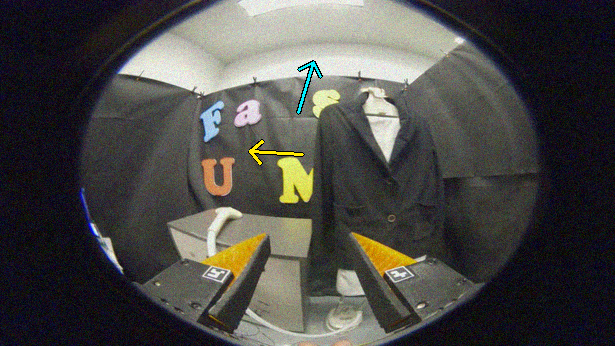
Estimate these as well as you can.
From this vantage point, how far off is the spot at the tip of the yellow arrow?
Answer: 0.914 meters
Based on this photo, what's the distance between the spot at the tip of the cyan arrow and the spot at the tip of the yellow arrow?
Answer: 0.963 meters
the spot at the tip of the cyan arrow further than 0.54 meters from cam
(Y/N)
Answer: Y
